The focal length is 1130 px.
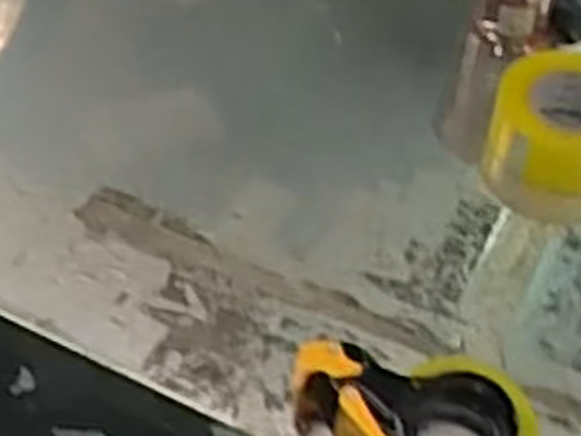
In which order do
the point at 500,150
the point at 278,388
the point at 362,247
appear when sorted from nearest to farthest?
the point at 278,388 → the point at 362,247 → the point at 500,150

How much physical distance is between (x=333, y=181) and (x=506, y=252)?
162mm

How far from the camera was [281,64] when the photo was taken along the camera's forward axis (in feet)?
3.564

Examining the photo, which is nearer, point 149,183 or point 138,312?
point 138,312

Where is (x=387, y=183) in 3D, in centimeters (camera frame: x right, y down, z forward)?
(8.6, -3.1, 101.7)

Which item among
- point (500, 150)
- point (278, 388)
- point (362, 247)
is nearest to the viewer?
point (278, 388)

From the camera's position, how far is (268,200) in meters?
0.985

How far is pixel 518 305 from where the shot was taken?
0.929 meters

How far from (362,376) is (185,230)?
22.3cm

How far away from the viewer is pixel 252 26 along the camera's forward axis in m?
1.122

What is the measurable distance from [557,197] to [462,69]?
19.3 cm

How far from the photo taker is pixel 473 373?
0.838 metres

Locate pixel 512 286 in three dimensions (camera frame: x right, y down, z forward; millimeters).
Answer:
(184, 57, 943)

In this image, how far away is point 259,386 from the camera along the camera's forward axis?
879mm

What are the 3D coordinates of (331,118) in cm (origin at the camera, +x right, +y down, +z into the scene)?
(3.9, -9.4, 106.6)

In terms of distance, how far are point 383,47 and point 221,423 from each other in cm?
46.4

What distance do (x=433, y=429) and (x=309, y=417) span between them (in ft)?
0.316

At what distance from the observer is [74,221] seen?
969 millimetres

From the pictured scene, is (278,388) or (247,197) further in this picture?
(247,197)

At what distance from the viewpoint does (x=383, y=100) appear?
3.603 ft

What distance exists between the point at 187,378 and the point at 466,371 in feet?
0.701

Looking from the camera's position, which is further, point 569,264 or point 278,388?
point 569,264

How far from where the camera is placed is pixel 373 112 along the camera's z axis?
1.087m
